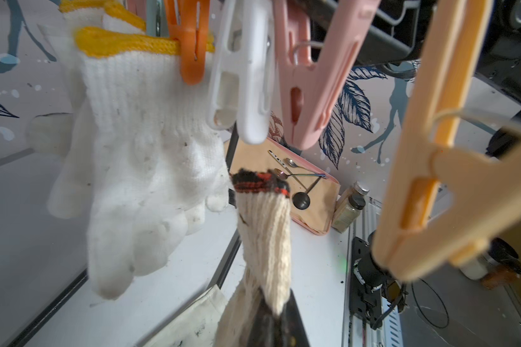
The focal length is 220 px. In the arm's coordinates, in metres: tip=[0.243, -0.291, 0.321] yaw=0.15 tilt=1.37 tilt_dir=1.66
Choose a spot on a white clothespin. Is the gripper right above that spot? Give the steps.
White clothespin: pixel (243, 72)
Going straight down, the gripper lands: below the picture
Offset right in the picture ≈ -0.035 m
Offset up in the picture ≈ 0.031 m
Picture right, in the arm's axes = (cos(yaw), sin(yaw)) = (cos(0.15), sin(0.15)) = (0.989, 0.149)
Picture up, in the arm's axes = (-sin(yaw), cos(yaw)) = (-0.149, 0.989)
Move = offset right × picture right + offset up × picture up = -0.035 × (0.989, 0.149) + 0.031 × (-0.149, 0.989) = (-0.039, 0.025) m
New position = tip + move = (0.243, -0.291) + (-0.039, 0.025) = (0.204, -0.266) m
Length of the move = √((-0.039)² + 0.025²) = 0.046 m
Lined up (within 0.02 m)? 0.046 ≥ 0.02, so no
